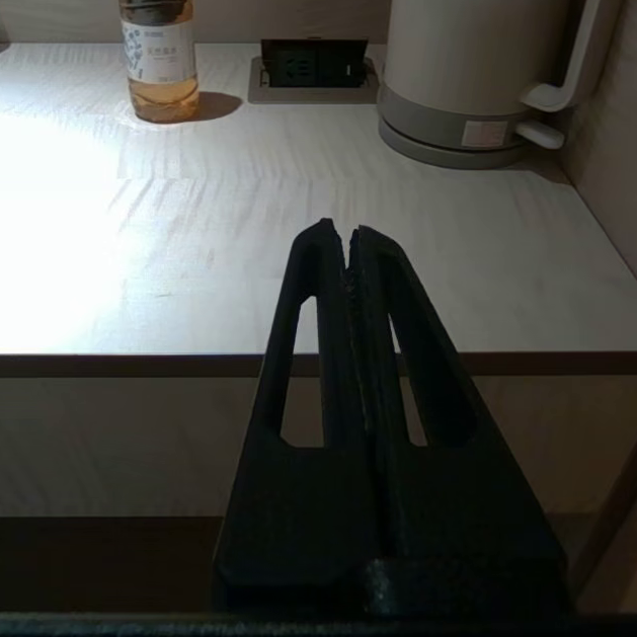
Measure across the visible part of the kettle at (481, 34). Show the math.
True size ~ 16.9 cm
Opposite edges: (390, 21), (605, 52)
Apparent size = sqrt((605 - 390)**2 + (52 - 21)**2) = 217 px
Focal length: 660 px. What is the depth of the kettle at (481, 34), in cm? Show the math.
Distance = focal length * true size / apparent size = 660 * 16.9 / 217 = 51.4 cm
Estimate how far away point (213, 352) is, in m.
0.38
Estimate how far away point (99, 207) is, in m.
0.50
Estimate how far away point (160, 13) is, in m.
0.56
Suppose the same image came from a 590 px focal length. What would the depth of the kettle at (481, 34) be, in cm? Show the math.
Distance = focal length * true size / apparent size = 590 * 16.9 / 217 = 45.9 cm
